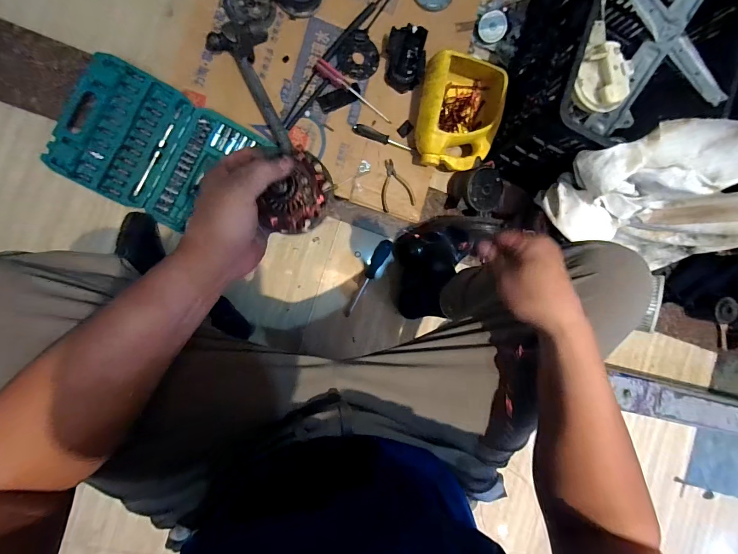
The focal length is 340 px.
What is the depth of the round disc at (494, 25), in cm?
82.9
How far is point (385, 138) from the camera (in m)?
0.78
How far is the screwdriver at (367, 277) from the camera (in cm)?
79.5
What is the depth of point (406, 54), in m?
0.74
